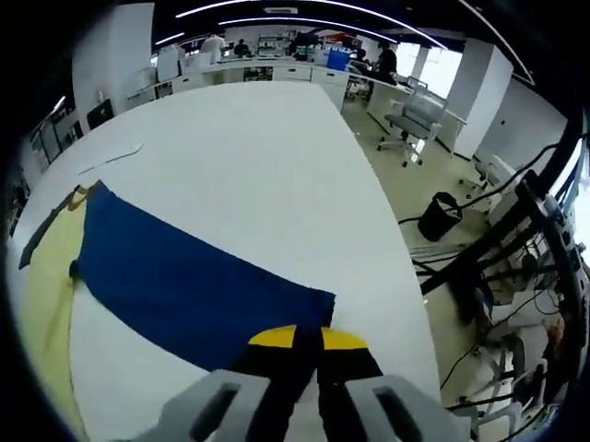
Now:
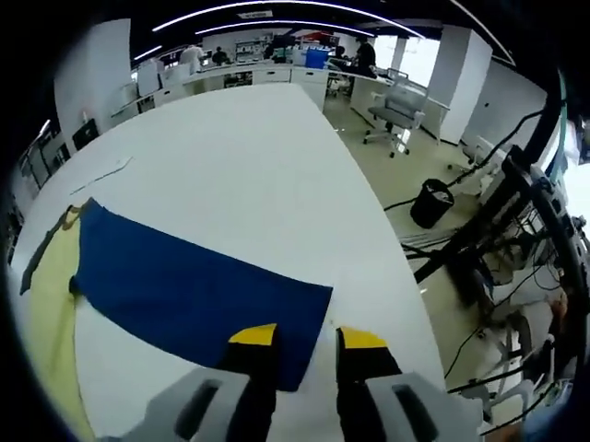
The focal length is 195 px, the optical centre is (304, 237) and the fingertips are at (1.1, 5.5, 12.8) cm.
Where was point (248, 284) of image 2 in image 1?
[251, 286]
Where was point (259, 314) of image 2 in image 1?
[262, 317]
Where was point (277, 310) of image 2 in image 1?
[280, 314]
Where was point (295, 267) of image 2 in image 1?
[300, 271]
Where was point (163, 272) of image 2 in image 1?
[165, 265]
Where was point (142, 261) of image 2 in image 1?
[144, 251]
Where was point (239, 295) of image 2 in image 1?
[241, 296]
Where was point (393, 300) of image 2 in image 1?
[399, 314]
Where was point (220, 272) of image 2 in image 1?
[224, 271]
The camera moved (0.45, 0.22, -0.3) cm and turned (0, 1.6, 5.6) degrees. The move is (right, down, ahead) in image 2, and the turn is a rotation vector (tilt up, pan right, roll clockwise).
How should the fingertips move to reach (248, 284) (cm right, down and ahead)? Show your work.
Match in image 1: (251, 286)
Lens distortion: small
With the camera's turn undone = (251, 286) rotated by (0, -1.6, -5.6) degrees = (250, 292)
Parallax in y = 292 - 284 = 8 px, too small to triangulate
Depth ≈ 15.1 cm
Right of the camera ≈ -4.6 cm
Down from the camera ≈ 3.9 cm
Offset = (right, down, depth) - fingertips = (-4.6, 3.9, 15.1) - (1.1, 5.5, 12.8) = (-5.7, -1.6, 2.3) cm
Between the fingers? no
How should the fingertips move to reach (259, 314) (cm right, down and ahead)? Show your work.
Match in image 1: (262, 317)
Lens distortion: small
With the camera's turn undone = (262, 317) rotated by (0, -1.6, -5.6) degrees = (264, 321)
Parallax in y = 321 - 314 = 7 px, too small to triangulate
Depth ≈ 13.7 cm
Right of the camera ≈ -3.4 cm
Down from the camera ≈ 5.9 cm
Offset = (right, down, depth) - fingertips = (-3.4, 5.9, 13.7) - (1.1, 5.5, 12.8) = (-4.5, 0.4, 0.9) cm
Between the fingers? maybe
